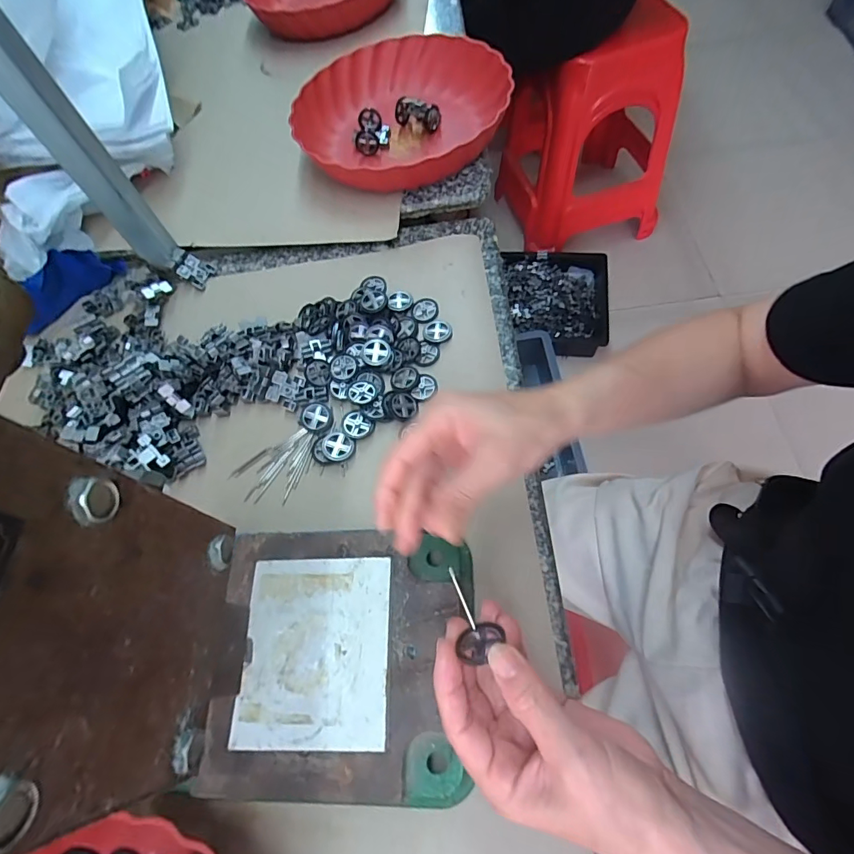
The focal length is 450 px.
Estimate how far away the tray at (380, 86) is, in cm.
52.7
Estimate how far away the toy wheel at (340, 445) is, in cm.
39.0
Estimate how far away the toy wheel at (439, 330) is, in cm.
43.2
